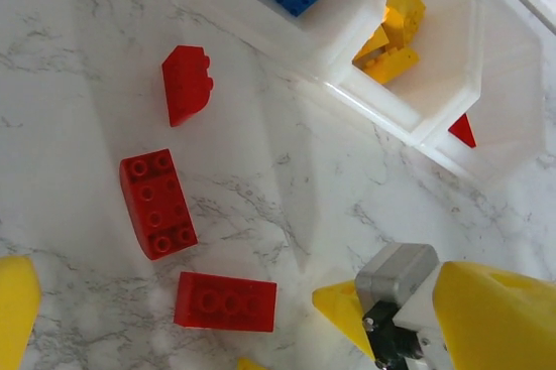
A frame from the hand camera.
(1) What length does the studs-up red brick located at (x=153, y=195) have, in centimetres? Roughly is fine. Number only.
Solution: 6
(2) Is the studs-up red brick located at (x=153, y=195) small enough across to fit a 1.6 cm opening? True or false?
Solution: false
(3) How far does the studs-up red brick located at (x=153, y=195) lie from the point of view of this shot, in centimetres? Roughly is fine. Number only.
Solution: 24
